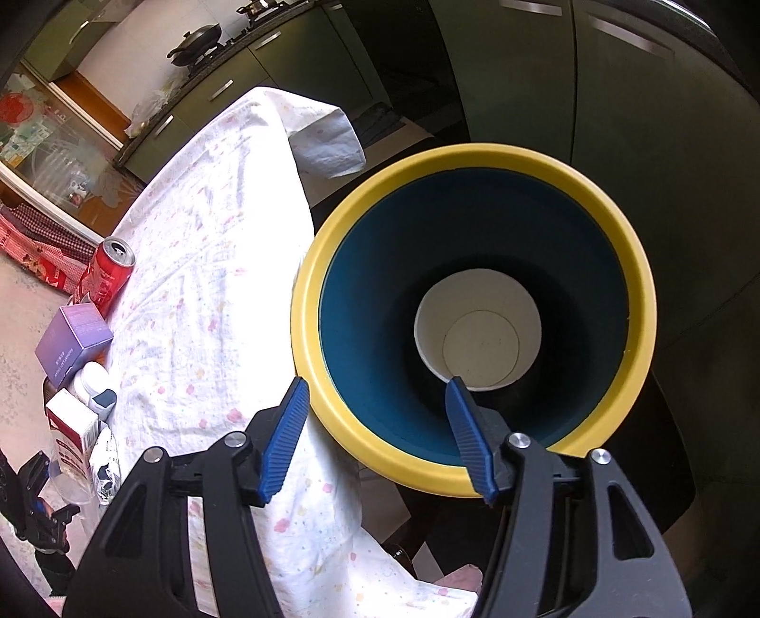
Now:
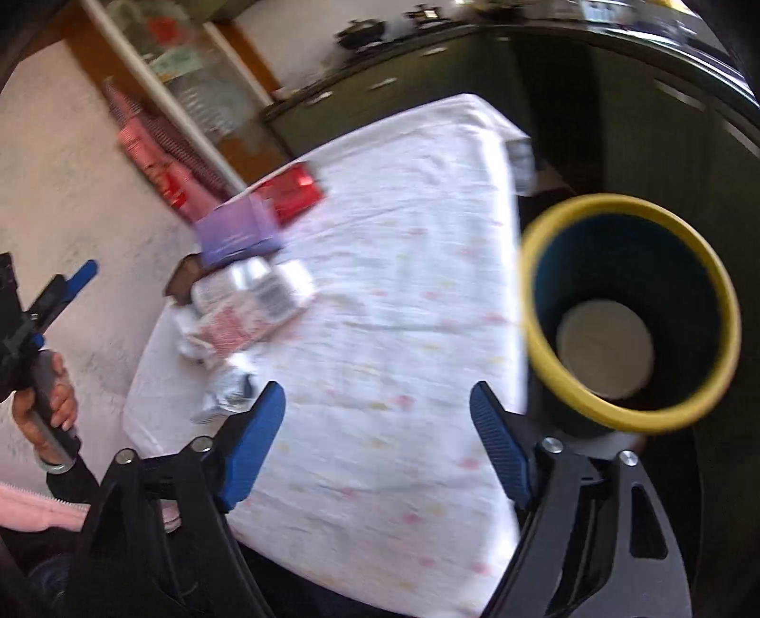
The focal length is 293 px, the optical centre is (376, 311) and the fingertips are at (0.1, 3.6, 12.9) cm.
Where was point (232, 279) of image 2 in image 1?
[76, 392]
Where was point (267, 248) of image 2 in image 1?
[94, 351]
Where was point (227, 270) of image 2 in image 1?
[73, 383]
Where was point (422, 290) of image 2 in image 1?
[184, 383]
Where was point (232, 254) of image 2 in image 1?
[69, 369]
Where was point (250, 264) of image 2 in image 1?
[85, 372]
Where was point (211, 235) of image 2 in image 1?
[48, 359]
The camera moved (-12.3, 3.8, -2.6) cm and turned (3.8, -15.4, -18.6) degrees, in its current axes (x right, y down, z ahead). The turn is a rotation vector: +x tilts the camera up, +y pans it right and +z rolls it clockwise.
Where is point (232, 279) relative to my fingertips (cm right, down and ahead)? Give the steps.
Same point in image 1: (76, 392)
Lens distortion: too large to triangulate
Depth by eye: about 27.3 cm
Right of the camera: about -14.8 cm
Down from the camera: about -3.2 cm
Offset = (right, down, depth) - fingertips = (-14.8, -3.2, 27.3) - (0.1, 3.6, 12.9) = (-14.9, -6.8, 14.4) cm
Between the fingers? no
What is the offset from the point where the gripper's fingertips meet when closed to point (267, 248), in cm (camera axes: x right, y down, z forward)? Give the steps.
Same point in image 1: (94, 351)
Lens distortion: too large to triangulate
Depth by eye: about 30.7 cm
Right of the camera: about -12.2 cm
Down from the camera: about -7.0 cm
Offset = (right, down, depth) - fingertips = (-12.2, -7.0, 30.7) - (0.1, 3.6, 12.9) = (-12.3, -10.6, 17.8) cm
Between the fingers? no
